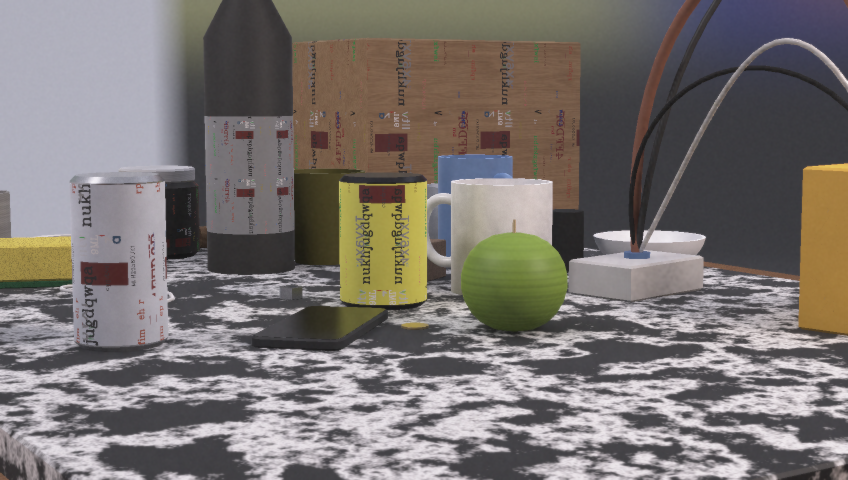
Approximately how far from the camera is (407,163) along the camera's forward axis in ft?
11.519

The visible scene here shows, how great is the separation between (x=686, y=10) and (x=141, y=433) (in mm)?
634

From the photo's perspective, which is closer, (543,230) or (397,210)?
(397,210)

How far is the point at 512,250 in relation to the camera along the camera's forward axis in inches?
39.14

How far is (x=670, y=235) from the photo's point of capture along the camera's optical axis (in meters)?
1.424

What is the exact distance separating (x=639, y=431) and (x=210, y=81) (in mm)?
731

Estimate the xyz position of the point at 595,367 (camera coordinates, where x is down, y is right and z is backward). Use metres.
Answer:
(0.084, 0.113, -0.892)

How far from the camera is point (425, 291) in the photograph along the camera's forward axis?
1142 millimetres

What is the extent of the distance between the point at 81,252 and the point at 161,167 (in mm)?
546

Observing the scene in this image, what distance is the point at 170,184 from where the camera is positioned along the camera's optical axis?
1443mm

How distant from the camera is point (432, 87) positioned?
11.583ft

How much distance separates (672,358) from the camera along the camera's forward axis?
921 millimetres

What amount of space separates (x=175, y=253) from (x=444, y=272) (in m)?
0.315

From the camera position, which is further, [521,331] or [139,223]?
[521,331]

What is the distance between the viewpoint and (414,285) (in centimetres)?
112.5

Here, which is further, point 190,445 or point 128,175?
point 128,175

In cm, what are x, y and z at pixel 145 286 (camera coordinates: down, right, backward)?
(3.2, -19.4, -94.6)
